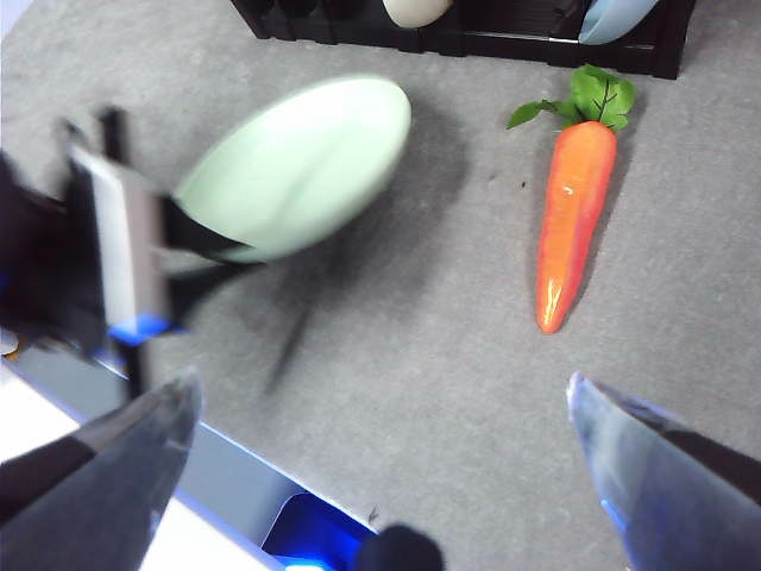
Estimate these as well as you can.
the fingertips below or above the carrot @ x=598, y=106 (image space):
Below.
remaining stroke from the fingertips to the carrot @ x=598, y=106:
26.0 cm.
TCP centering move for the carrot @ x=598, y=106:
13.9 cm right / 5.3 cm up.
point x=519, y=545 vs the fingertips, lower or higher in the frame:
Lower.
